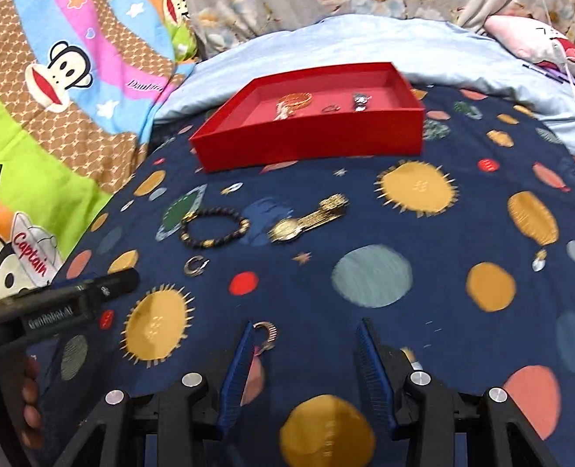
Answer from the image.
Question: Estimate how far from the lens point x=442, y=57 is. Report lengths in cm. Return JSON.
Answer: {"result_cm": 43.2}

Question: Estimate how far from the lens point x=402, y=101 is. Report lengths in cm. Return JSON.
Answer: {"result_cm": 30.1}

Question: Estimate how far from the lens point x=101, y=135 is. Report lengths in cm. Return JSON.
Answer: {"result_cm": 46.2}

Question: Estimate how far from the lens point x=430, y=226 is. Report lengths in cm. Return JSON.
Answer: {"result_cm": 17.7}

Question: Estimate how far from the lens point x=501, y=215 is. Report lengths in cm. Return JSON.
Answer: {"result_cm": 16.5}

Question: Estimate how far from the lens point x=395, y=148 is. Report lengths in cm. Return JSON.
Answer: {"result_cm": 23.6}

